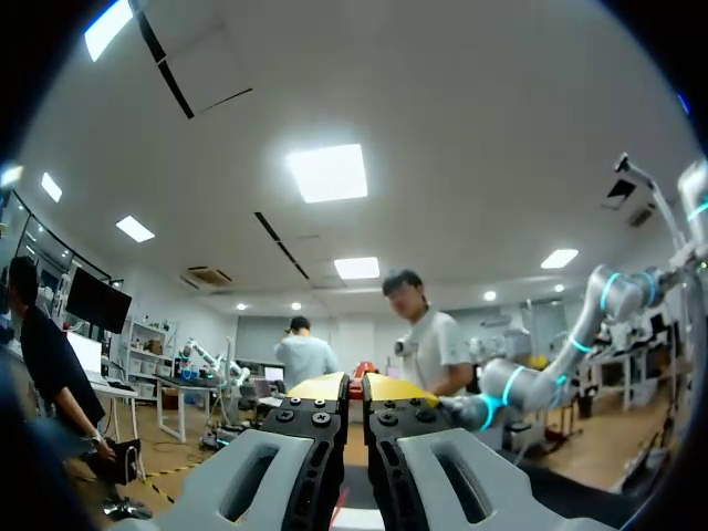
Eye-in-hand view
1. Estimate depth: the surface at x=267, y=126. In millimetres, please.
The range from the camera to the surface at x=267, y=126 is 1353 mm.
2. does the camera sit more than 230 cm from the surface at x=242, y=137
No
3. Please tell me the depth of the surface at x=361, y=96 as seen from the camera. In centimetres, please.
The surface at x=361, y=96 appears at a camera distance of 120.8 cm.
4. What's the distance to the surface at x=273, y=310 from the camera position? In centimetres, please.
The distance between the lens and the surface at x=273, y=310 is 508.4 cm.
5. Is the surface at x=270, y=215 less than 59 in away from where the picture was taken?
No
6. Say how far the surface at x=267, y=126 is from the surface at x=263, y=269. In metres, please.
In the real scene, the surface at x=267, y=126 and the surface at x=263, y=269 are separated by 2.468 m, point to point.
